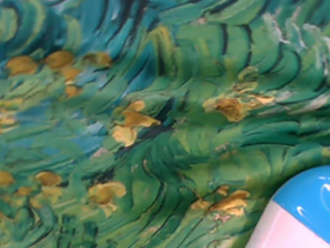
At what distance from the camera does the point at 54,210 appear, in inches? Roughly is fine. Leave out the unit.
13
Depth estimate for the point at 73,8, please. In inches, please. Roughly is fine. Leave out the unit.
13
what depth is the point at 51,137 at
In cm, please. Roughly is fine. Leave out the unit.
32
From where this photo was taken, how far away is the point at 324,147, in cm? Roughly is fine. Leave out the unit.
33
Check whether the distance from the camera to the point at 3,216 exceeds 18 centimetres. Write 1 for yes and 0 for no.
1
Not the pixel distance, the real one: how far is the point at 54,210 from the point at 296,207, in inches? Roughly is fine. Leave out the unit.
6
